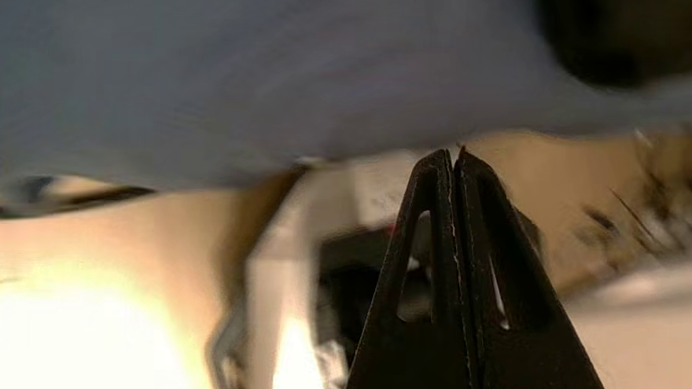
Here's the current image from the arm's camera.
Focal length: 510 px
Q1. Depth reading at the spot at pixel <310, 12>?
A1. 361mm from the camera.

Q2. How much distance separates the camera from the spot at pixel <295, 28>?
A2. Roughly 358mm from the viewpoint.

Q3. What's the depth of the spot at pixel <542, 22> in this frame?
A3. It's 438mm away.

